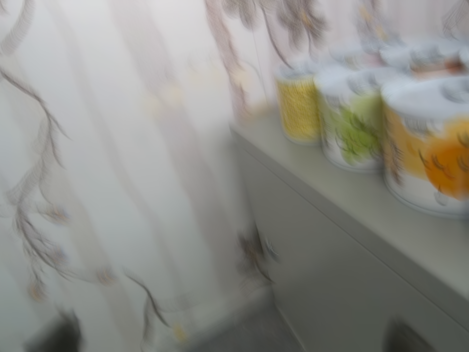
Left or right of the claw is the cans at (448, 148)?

Right

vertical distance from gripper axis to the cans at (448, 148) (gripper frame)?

11 millimetres up

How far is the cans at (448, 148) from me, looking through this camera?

176 millimetres

